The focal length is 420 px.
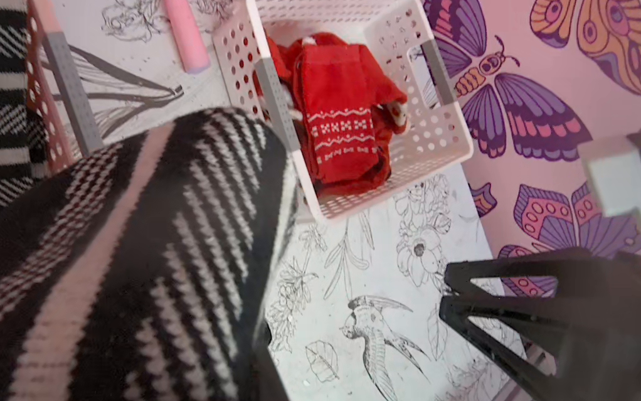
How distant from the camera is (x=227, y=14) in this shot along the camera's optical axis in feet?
1.420

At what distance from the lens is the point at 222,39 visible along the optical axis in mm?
399

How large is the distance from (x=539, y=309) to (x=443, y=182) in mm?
420

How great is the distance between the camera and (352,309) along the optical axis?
49.8 cm

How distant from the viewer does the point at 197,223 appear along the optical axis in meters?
0.084

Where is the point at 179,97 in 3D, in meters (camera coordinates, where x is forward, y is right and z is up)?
(0.376, -0.135, 0.090)

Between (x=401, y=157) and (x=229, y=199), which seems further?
(x=401, y=157)

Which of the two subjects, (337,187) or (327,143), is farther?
(337,187)

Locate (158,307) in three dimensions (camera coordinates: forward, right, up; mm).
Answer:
(75, -29, -18)

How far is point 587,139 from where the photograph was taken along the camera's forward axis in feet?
2.115

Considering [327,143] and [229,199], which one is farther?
[327,143]

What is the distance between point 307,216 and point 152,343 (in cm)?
30.4

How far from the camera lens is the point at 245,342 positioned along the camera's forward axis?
0.081 m

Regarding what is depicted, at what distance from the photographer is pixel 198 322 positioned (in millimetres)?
76

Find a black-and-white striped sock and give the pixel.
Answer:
[91,289]

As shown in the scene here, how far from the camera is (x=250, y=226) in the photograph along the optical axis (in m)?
0.089

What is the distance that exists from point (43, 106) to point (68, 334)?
9.77 inches
